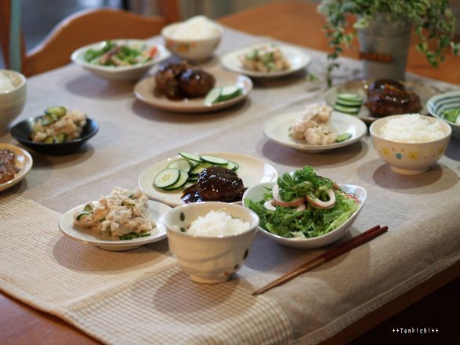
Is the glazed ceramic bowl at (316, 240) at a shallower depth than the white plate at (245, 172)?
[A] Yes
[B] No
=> A
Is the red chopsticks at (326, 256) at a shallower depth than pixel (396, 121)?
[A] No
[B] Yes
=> B
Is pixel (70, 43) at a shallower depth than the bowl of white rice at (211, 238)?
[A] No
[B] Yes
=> A
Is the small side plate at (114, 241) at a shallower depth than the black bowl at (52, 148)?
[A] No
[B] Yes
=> B
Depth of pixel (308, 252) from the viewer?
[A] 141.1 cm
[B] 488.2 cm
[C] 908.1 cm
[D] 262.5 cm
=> A
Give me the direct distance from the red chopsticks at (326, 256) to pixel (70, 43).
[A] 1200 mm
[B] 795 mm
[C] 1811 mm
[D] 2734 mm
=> A
